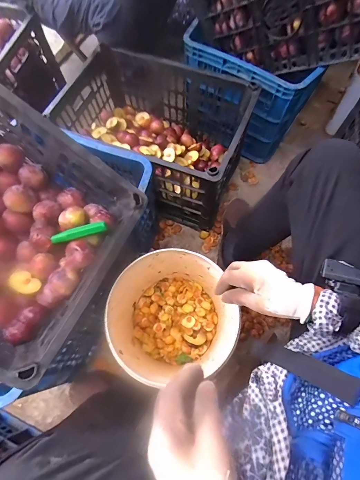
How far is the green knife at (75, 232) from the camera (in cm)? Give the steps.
Edge pixels: (50, 240), (107, 225)
Real span across the line of sight: about 11.1 cm
Span in the image = sqrt((107 - 50)^2 + (240 - 225)^2) = 59 px
Focal length: about 270 px
Distance = focal length * real span / span in the image = 270 * 11.1 / 59 = 50.8 cm
